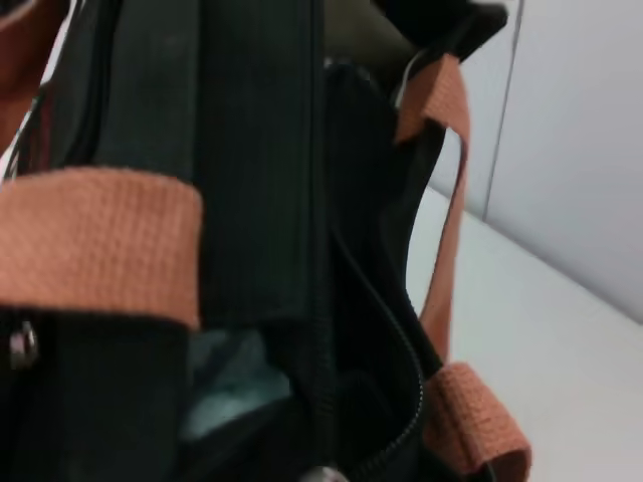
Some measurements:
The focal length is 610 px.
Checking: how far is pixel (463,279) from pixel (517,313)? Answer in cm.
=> 6.0cm
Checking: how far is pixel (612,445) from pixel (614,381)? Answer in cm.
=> 6.3cm
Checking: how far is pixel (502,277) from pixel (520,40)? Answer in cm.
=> 20.7cm
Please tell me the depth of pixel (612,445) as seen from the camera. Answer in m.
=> 0.365m
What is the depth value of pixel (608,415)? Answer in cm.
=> 38.7cm
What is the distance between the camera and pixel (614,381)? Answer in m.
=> 0.416m
